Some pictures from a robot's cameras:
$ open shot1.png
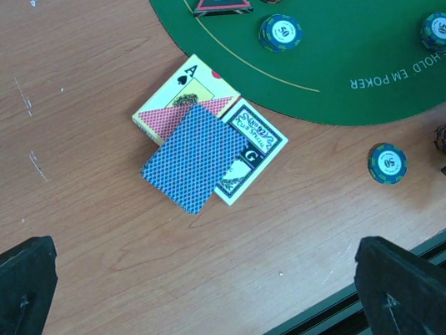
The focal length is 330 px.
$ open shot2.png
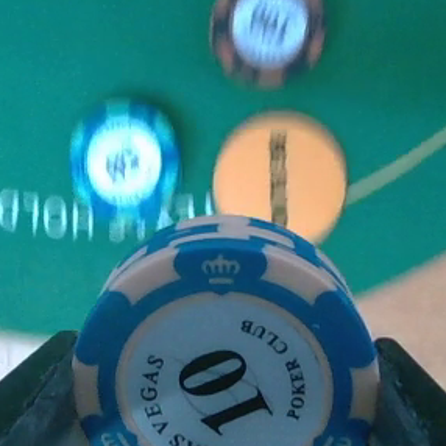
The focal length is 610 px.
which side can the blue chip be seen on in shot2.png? left
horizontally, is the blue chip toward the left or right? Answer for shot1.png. right
